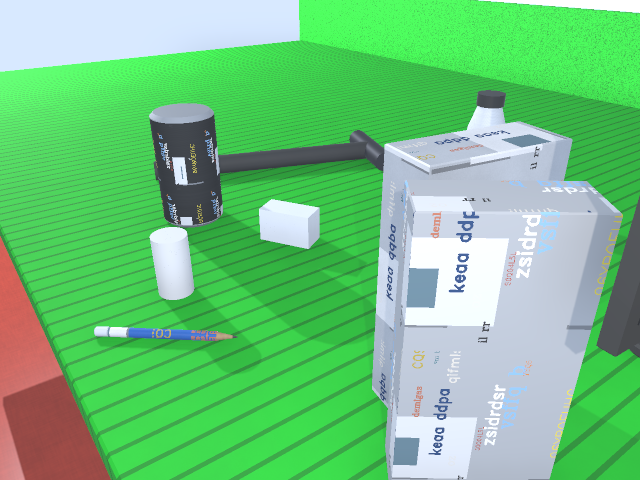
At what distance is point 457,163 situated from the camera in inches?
10.73

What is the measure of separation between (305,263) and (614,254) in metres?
0.307

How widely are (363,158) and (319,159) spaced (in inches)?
2.66

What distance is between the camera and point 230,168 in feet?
2.416

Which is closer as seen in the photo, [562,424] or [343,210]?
[562,424]

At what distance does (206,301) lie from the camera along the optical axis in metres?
0.475

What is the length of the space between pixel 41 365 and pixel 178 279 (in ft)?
3.771

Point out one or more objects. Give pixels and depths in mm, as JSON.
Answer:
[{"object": "box", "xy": [492, 323], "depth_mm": 246}, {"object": "can", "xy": [187, 163], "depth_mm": 564}]

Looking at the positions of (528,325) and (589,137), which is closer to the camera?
(528,325)

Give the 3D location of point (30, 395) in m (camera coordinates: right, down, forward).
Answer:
(-0.693, 0.372, 1.314)

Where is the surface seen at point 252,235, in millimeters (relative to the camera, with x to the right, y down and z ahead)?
(-72, -5, 585)

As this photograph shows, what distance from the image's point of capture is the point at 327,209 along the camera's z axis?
2.110ft

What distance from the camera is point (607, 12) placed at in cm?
104.8

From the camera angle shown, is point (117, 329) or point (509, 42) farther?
point (509, 42)

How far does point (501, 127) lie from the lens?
323mm

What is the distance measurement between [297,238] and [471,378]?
318 mm

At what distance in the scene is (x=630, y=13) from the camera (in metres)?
1.015

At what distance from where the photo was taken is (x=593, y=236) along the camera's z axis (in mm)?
225
